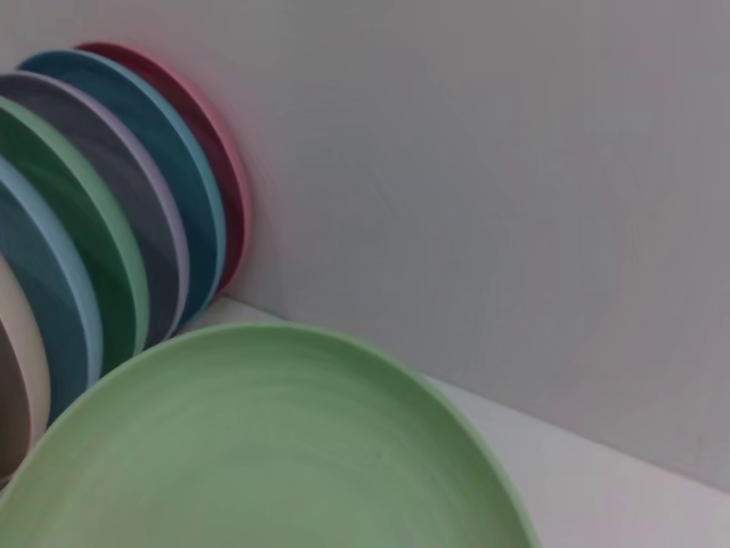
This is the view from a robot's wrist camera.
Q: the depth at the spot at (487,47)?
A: 34.6 centimeters
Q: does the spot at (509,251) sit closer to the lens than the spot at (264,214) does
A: Yes
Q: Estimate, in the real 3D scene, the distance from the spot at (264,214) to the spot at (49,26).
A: 18.8 centimeters
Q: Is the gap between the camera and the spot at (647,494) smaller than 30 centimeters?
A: No
